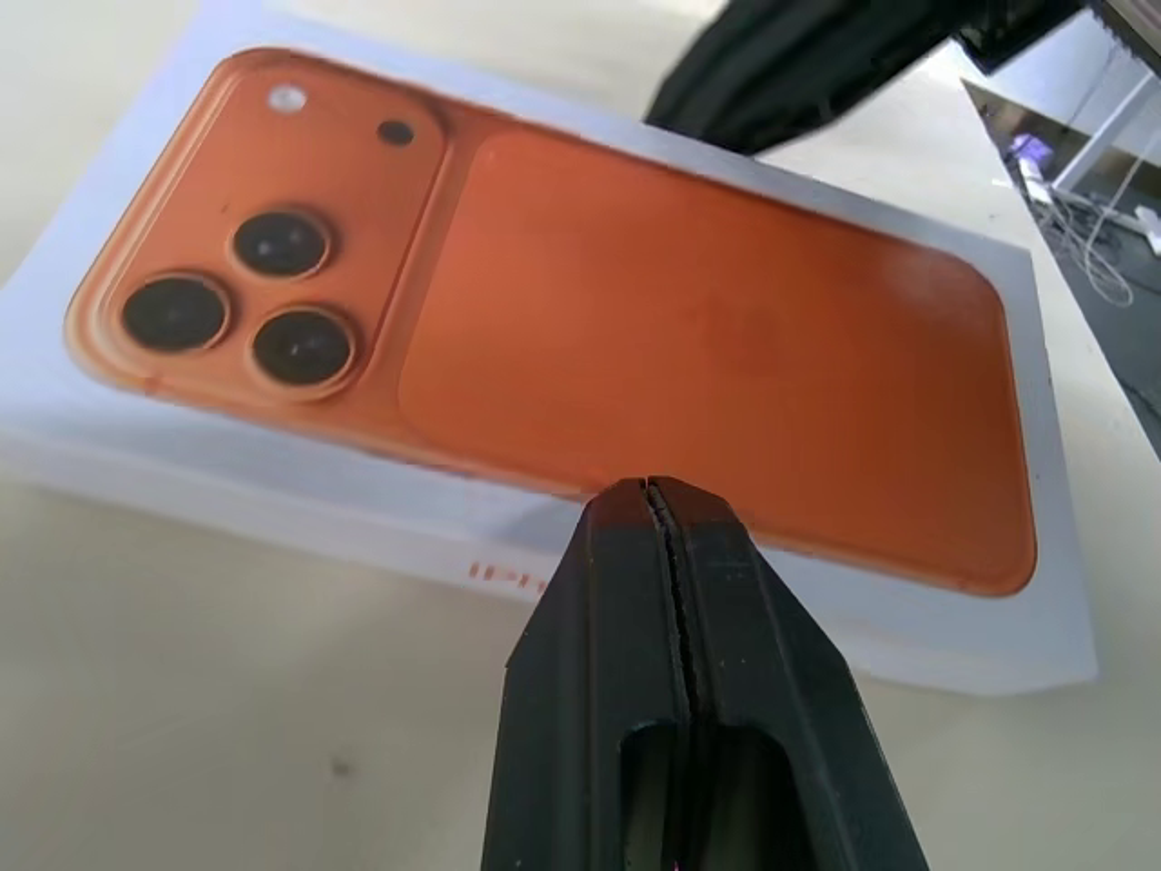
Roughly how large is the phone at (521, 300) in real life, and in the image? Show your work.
Physical size ≈ 15.3 cm
Opposite edges: (134, 201), (1017, 427)
Size in pixels = √((1017 − 134)² + (427 − 201)²) = 911 px
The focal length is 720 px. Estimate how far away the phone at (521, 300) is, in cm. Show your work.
Depth = focal length × physical size / size in pixels = 720 × 15.3 / 911 = 12.1 cm
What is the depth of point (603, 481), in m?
0.102
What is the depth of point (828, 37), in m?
0.129
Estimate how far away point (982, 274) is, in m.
0.146
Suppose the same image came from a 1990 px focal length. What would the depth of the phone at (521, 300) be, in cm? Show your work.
Depth = focal length × physical size / size in pixels = 1990 × 15.3 / 911 = 33.4 cm
